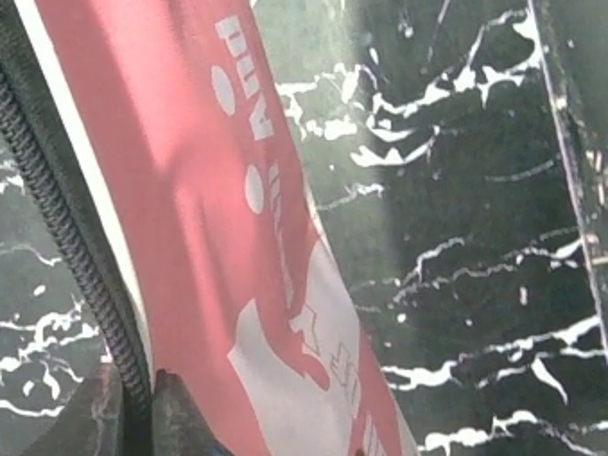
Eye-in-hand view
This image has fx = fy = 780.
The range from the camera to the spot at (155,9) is 15.4 cm.
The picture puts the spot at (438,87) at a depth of 35.6 cm.
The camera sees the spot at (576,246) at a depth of 35.4 cm.
